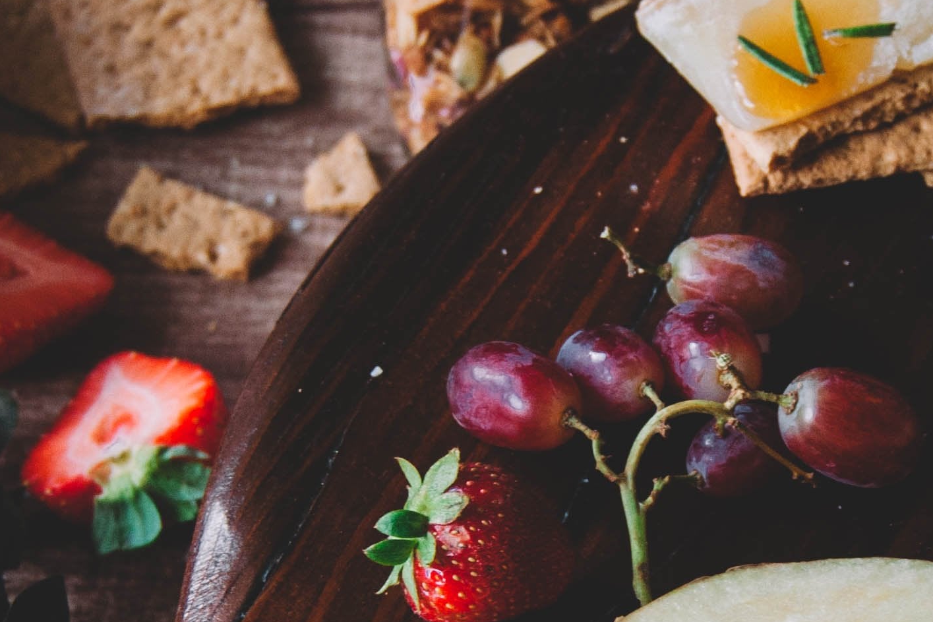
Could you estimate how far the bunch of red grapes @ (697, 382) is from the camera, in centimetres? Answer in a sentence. Relative to the camera, the bunch of red grapes @ (697, 382) sits at a depth of 41.8 centimetres.
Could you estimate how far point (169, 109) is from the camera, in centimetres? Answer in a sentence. Relative to the camera, point (169, 109) sits at a depth of 52.0 centimetres.
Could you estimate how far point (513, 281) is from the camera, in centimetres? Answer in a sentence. Relative to the camera, point (513, 281) sits at a depth of 44.3 centimetres.
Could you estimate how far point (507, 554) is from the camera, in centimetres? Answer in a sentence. Relative to the camera, point (507, 554) sits at a depth of 39.6 centimetres.
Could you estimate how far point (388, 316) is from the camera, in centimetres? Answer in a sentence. Relative to the camera, point (388, 316) sits at a depth of 43.8 centimetres.
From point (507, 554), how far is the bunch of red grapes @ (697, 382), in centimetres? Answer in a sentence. The real-world distance between point (507, 554) and the bunch of red grapes @ (697, 382) is approximately 4.8 centimetres.
